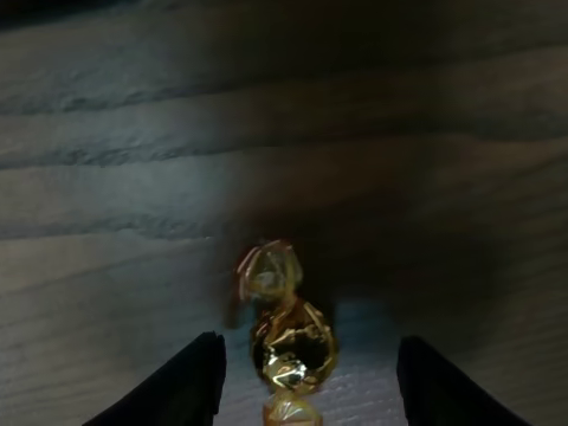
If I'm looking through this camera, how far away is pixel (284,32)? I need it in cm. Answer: 9
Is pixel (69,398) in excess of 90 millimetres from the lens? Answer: Yes
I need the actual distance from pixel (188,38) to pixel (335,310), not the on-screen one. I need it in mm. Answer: 76
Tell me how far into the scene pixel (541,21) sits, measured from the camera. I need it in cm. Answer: 8
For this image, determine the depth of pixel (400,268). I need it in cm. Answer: 10
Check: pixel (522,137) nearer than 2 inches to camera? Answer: No
